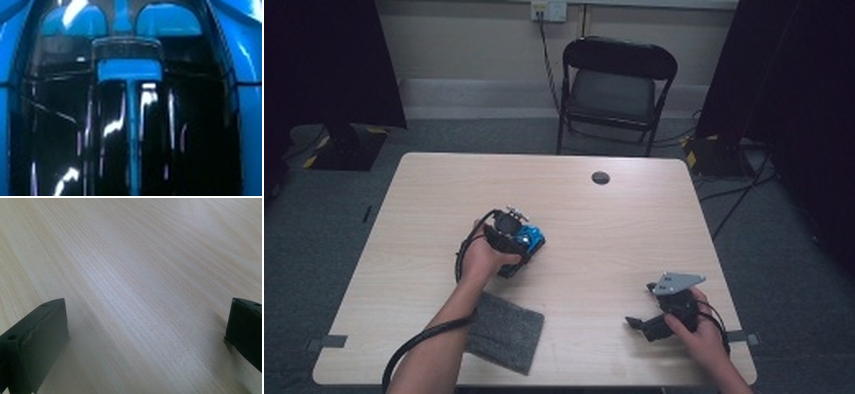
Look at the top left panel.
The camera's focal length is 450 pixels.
what's the real distance the surface at (213, 80) to the blue toy car located at (123, 76)
1.7 centimeters.
How far would I have to move to get from the surface at (99, 68) to the surface at (160, 80) in a straight line?
1.0 centimeters.
Compute the norm of the vector from the surface at (50, 2) to the surface at (154, 135).
3.3 centimeters.
So how far away from us is the surface at (50, 2) in this picture?
8.3 centimeters.
Please tell me the depth of the blue toy car located at (123, 76) as seen from the camera.
7.3 centimeters.
